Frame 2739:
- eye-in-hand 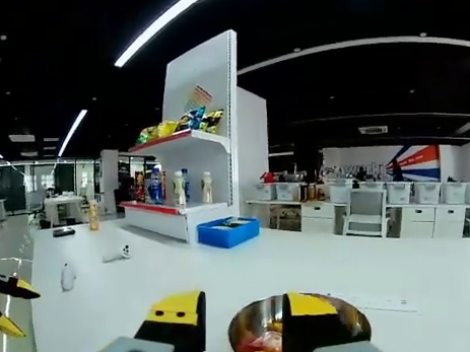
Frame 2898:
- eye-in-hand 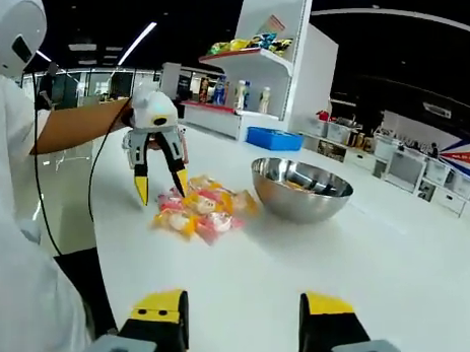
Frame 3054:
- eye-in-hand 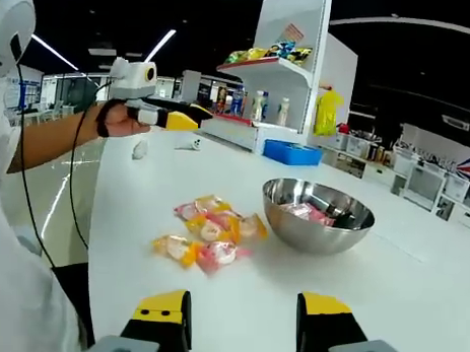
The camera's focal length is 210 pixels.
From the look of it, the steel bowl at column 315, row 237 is 262 mm from the camera.
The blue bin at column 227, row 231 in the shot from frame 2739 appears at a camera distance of 885 mm.
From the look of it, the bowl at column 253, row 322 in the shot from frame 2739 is 280 mm from the camera.
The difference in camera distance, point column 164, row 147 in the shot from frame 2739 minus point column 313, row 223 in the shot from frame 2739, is -1091 mm.
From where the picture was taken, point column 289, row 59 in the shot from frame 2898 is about 1192 mm away.
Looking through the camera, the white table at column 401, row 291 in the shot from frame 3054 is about 235 mm away.
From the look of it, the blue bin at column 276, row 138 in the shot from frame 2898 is 1043 mm from the camera.
